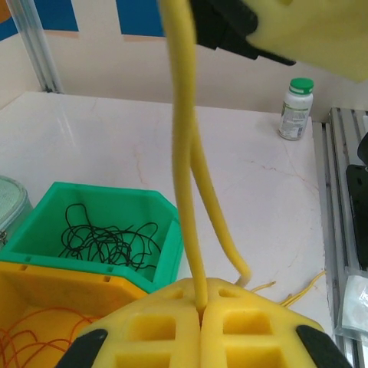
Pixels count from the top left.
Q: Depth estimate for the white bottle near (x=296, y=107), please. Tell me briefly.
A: Close to 53.7 cm.
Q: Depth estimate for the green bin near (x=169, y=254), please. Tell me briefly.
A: Close to 35.1 cm.
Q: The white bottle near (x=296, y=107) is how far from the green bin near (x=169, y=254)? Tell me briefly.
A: It comes to 35.4 cm.
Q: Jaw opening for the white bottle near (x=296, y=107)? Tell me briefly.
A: Around 4.8 cm across.
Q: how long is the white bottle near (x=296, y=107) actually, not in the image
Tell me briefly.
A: I make the white bottle near (x=296, y=107) about 11.5 cm.
